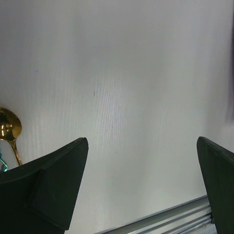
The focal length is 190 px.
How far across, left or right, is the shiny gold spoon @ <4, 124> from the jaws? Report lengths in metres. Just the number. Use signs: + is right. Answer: -0.17
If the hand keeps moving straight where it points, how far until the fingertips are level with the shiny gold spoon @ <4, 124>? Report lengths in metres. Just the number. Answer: 0.06
